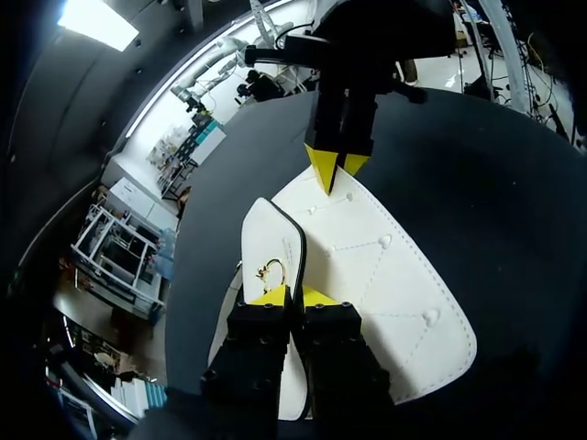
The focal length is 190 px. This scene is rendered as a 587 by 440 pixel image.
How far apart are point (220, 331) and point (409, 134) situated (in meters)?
0.36

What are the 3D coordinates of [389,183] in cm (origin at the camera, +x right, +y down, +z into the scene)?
(10.0, -3.6, 18.4)

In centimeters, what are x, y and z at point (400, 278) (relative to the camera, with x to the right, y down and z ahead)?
(5.4, 3.0, 8.4)

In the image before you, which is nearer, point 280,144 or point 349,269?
point 349,269

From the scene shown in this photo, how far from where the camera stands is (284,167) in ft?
1.15

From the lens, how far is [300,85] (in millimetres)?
4668

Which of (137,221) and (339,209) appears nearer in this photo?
(339,209)

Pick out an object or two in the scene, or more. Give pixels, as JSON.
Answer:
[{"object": "gold ring clasp", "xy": [272, 268]}, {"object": "thin black-rimmed panel", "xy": [267, 242]}]

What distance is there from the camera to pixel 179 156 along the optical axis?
4755 mm

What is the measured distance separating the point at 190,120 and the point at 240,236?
18.425ft

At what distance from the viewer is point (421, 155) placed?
172 millimetres

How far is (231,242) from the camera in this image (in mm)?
324

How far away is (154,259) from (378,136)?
3.46 m

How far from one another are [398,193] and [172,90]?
1801 millimetres

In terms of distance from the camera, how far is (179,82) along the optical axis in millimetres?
1072

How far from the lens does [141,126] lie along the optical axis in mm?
3810

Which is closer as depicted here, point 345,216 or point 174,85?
point 345,216

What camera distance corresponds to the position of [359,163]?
0.500ft
